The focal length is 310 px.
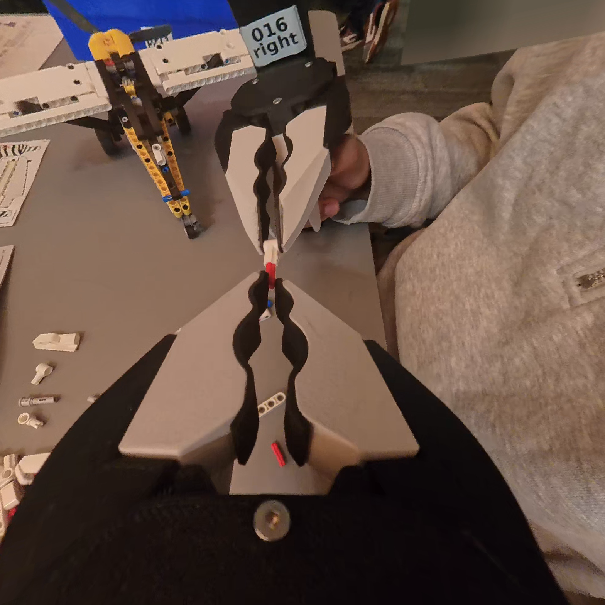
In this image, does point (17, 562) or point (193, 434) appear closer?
point (17, 562)

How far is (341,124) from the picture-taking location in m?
0.184

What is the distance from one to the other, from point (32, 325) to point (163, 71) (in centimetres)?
25.6

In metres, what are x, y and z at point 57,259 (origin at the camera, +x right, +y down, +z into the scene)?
(-0.237, -0.041, 0.280)

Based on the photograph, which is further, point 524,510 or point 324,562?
point 524,510

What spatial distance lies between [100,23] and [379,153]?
1.432 feet

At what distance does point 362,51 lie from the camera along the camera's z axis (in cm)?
189.6

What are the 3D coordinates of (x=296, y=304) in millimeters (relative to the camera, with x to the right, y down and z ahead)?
(-3, 1, 113)

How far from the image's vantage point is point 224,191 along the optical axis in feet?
1.105

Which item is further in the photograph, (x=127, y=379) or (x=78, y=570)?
(x=127, y=379)

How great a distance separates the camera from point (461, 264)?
10.06 inches

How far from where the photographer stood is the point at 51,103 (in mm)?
254

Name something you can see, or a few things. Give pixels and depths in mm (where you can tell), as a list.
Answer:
- small red pin (271, 274)
- white connector (271, 250): 157 mm
- half-built plane (131, 98): 262 mm
- grey table (99, 279): 274 mm

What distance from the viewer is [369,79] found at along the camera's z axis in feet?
5.815

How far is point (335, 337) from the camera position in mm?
96

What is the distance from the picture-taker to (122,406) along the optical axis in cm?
7.0

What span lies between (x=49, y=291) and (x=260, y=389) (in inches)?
8.41

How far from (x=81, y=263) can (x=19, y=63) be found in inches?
16.70
